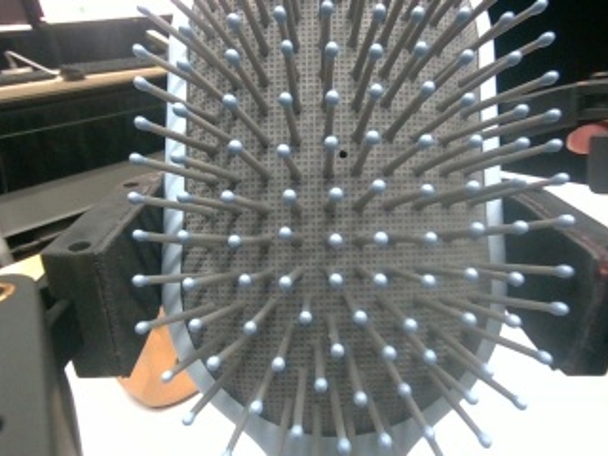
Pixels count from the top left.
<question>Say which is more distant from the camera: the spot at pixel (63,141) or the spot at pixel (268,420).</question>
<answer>the spot at pixel (63,141)</answer>
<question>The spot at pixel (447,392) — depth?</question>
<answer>Close to 81 millimeters.</answer>
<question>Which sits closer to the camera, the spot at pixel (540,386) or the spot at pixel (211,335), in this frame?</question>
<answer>The spot at pixel (211,335) is in front.</answer>
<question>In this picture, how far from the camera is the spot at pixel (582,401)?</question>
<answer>About 222 millimeters from the camera.</answer>
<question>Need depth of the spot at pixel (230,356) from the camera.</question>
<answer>82 millimeters or so.</answer>
